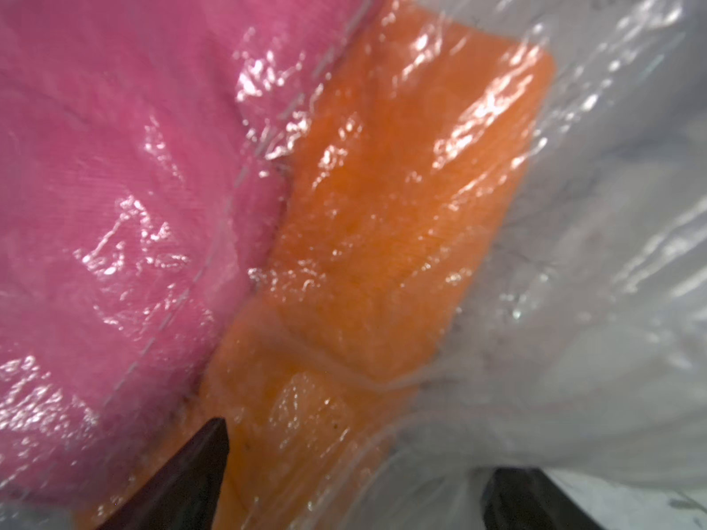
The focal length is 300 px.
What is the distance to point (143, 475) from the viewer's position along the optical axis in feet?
0.362

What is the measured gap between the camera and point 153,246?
8.5 cm

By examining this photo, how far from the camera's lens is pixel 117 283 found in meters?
0.085

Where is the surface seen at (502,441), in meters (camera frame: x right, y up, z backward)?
(0.050, -0.056, -0.102)

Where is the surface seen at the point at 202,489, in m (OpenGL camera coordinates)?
(-0.041, -0.056, -0.078)

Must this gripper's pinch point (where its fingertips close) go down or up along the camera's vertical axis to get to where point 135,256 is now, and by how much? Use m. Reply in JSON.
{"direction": "up", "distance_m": 0.052}

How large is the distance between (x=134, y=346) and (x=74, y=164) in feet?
0.171

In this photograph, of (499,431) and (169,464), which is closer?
(169,464)

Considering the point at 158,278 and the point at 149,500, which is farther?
the point at 158,278

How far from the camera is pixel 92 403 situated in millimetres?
92

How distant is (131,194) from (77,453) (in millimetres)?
84

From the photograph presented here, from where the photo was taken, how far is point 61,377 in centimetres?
8.7

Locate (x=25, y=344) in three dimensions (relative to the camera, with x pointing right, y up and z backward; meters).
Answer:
(-0.094, -0.021, -0.082)

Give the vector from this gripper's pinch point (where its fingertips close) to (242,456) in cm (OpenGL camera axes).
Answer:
(-3.6, -1.2, -0.6)

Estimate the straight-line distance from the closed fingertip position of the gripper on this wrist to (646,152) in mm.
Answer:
129

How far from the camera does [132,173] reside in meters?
0.076

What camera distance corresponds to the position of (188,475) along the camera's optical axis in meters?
0.071

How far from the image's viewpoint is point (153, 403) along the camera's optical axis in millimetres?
104

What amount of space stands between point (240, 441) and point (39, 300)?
7.2 cm

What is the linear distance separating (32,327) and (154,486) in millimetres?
58

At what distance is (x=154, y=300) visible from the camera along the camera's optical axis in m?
0.091

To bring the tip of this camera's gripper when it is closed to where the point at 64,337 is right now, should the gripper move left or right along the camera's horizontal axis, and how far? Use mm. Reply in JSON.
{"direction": "left", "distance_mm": 83}

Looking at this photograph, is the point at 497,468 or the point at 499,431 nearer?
the point at 497,468

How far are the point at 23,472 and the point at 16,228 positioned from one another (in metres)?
0.072

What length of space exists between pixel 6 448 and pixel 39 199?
2.85 inches
